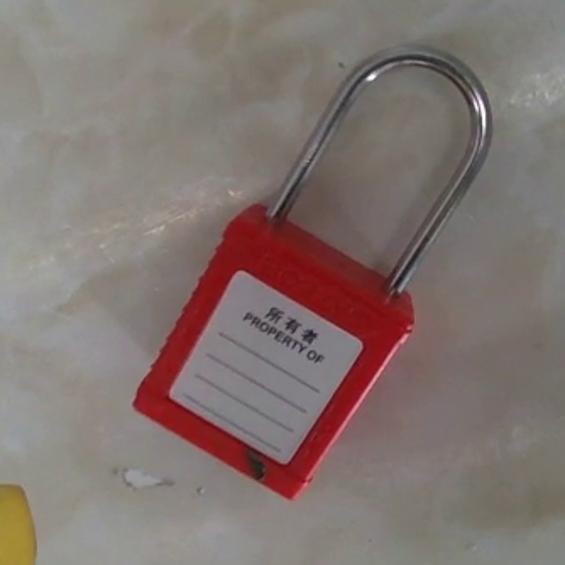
Input: Should the camera pan right to bring the shackle to the centre of the shot?
Output: Yes
Input: In a 1x2 grid whose cells are indexed by increasing x, which cell contains the shackle, column 0 or column 1?
Output: Column 1
